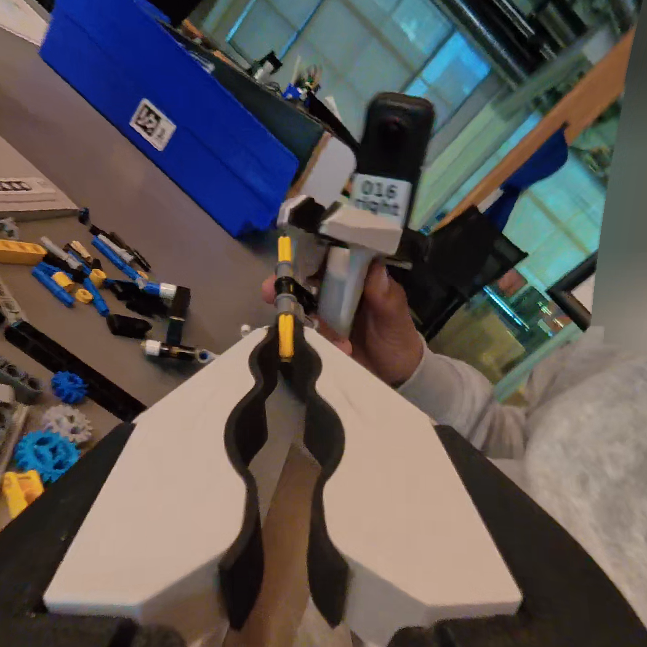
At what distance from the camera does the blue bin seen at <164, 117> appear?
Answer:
Seen from the camera, the blue bin seen at <164, 117> lies at a depth of 50.4 cm.
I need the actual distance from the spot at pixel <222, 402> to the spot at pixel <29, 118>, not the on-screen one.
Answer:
The estimated distance from the spot at pixel <29, 118> to the spot at pixel <222, 402> is 37.7 cm.
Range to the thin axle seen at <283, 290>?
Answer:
The z-distance from the camera to the thin axle seen at <283, 290> is 14.9 cm.
